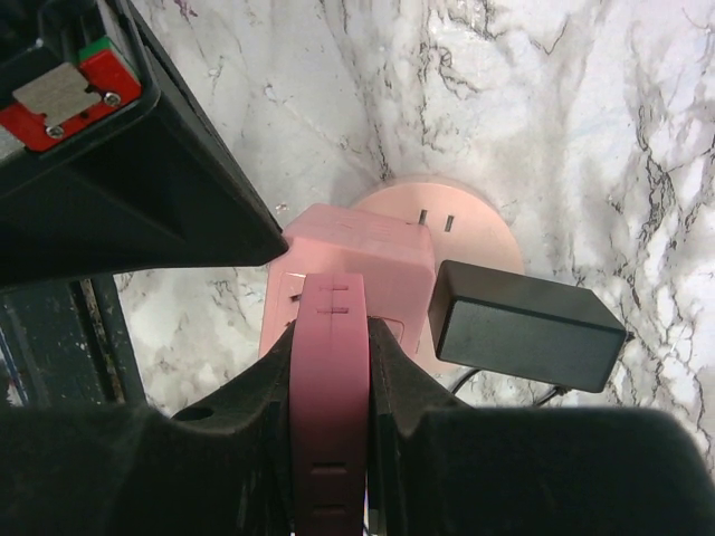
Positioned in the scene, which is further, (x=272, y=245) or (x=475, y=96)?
(x=475, y=96)

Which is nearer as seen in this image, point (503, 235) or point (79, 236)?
point (79, 236)

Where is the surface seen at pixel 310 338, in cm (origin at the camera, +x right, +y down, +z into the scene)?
(-1.2, 1.6, 10.1)

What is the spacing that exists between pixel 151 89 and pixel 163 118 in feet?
0.05

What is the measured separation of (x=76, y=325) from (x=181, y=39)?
0.19 meters

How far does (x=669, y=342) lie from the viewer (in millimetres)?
241

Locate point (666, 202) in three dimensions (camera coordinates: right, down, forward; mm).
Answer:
(154, -35, 218)

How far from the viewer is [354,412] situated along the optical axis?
0.298 feet

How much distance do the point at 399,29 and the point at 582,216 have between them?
13.1cm

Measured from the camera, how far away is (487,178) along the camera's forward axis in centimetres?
22.4

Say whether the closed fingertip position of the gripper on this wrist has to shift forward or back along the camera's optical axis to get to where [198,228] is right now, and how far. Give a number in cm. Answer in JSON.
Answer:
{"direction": "back", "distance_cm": 2.6}

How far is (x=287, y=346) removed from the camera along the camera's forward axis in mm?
113

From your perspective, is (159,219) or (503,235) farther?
(503,235)

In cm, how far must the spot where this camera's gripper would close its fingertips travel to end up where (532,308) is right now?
7.6

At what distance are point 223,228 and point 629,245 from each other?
20.6 centimetres

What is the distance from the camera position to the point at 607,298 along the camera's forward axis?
237mm

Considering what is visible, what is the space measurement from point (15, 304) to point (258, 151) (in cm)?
19.7

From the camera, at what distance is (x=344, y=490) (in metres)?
0.10

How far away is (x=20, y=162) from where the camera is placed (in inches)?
2.78

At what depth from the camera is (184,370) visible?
28.3cm

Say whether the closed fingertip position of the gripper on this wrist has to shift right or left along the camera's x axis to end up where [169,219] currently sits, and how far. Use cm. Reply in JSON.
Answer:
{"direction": "left", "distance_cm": 4.5}

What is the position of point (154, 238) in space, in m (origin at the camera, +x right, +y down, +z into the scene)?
(-0.056, -0.009, 0.118)

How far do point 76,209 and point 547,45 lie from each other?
0.20 m

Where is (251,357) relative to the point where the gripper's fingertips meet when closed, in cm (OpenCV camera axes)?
(-6.3, 3.5, 12.5)

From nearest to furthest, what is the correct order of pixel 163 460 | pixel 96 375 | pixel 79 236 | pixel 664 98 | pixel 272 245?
pixel 163 460 → pixel 79 236 → pixel 272 245 → pixel 664 98 → pixel 96 375

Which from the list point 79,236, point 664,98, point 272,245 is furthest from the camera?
point 664,98

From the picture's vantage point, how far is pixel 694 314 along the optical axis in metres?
0.23
